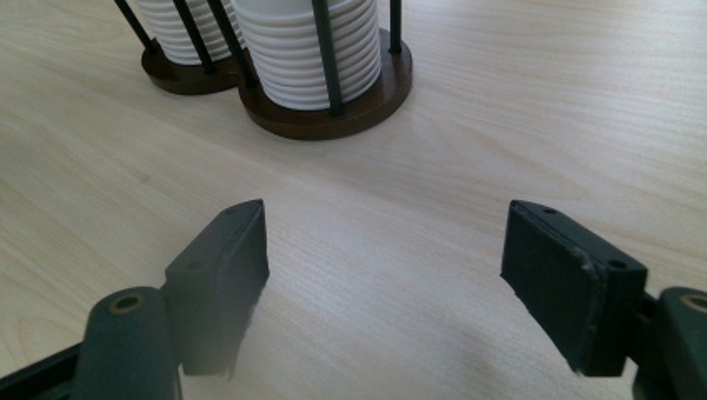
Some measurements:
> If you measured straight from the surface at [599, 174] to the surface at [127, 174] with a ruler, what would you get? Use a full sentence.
The straight-line distance between the surface at [599, 174] and the surface at [127, 174] is 242mm.
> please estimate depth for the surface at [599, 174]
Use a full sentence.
The distance between the lens and the surface at [599, 174] is 164mm.
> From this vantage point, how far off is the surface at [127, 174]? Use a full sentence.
The picture puts the surface at [127, 174] at a depth of 203mm.
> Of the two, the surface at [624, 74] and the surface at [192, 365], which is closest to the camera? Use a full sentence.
Between the surface at [624, 74] and the surface at [192, 365], the one that comes first in depth is the surface at [192, 365].
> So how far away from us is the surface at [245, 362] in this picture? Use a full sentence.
The distance between the camera and the surface at [245, 362] comes out to 134mm.
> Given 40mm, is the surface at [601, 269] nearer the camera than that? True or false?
False.
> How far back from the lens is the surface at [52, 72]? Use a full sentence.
Measured from the camera, the surface at [52, 72] is 286mm away.
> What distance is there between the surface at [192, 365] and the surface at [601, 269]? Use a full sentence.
The segment joining the surface at [192, 365] and the surface at [601, 269] has a length of 79mm.
